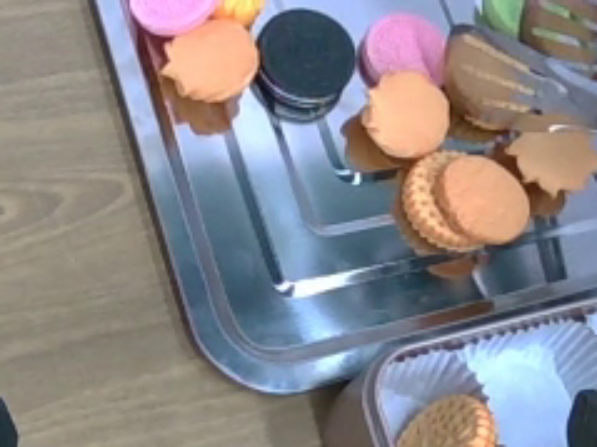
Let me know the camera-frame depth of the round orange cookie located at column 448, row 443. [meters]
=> 0.368 m
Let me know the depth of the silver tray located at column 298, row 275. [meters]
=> 0.415 m
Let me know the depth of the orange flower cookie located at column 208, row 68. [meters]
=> 0.420 m
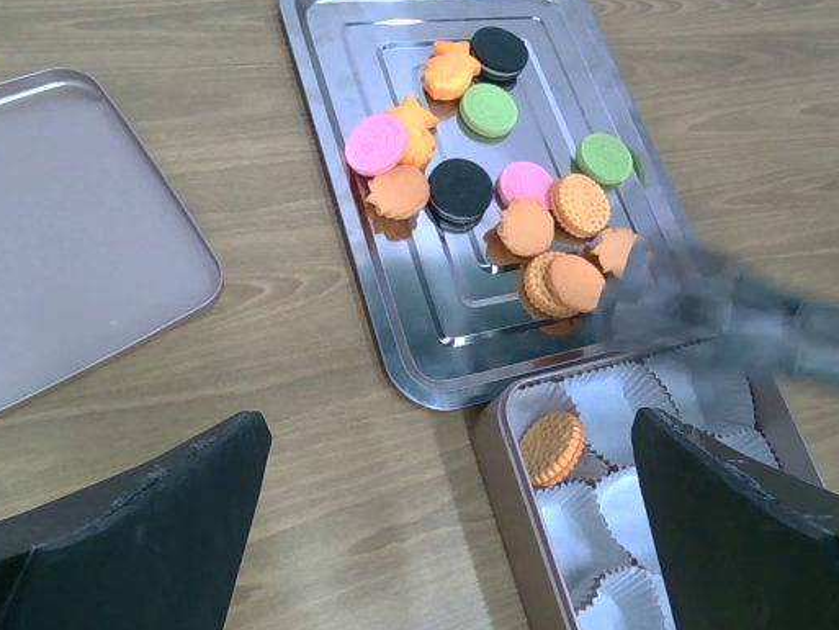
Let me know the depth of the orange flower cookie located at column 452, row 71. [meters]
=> 0.469 m
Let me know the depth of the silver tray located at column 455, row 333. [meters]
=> 0.415 m
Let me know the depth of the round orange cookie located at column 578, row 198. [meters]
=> 0.458 m
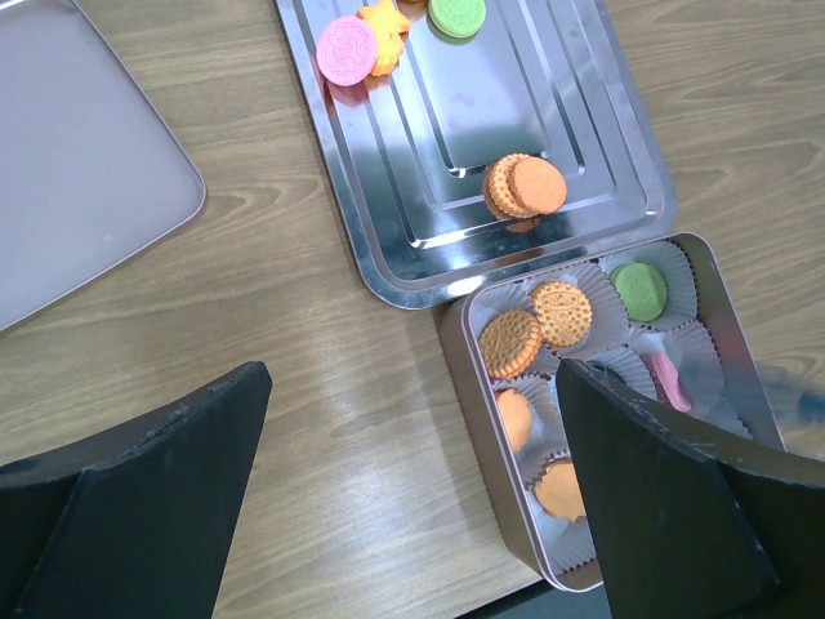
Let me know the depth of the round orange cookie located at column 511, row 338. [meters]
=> 0.326 m
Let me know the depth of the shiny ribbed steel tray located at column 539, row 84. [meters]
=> 0.399 m
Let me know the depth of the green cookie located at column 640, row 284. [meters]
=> 0.378 m
